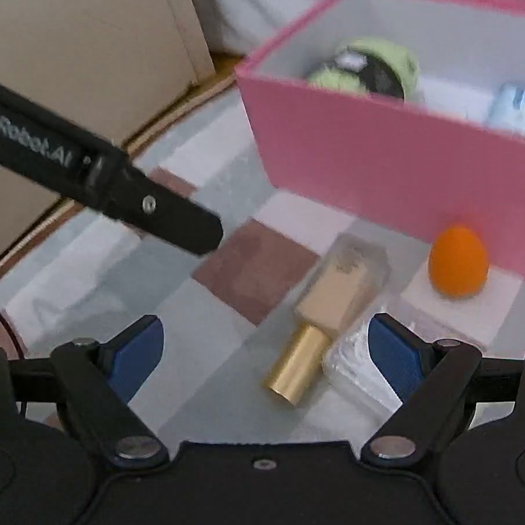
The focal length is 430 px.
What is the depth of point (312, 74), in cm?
32.8
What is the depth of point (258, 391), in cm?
24.6
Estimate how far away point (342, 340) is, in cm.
22.8
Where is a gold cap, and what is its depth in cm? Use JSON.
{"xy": [296, 369], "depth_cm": 22.6}
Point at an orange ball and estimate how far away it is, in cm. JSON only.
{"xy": [457, 264], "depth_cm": 23.1}
